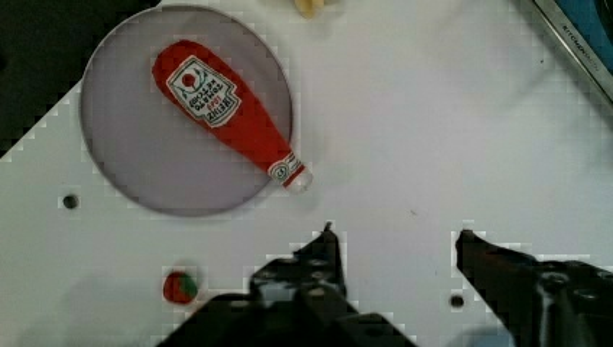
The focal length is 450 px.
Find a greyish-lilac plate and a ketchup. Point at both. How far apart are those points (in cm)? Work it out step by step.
Greyish-lilac plate: at (138, 158), depth ≈ 51.8 cm
Ketchup: at (230, 120), depth ≈ 46.6 cm
Gap across the image ≈ 12.3 cm
Depth gap = 51.8 - 46.6 = 5.2 cm
Total distance = √(gap across the image² + depth gap²) = √(12.3² + 5.2²) = 13.4 cm
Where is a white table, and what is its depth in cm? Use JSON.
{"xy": [434, 130], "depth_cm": 52.5}
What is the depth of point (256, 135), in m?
0.467
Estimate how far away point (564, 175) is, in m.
0.523
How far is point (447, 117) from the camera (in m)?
0.526
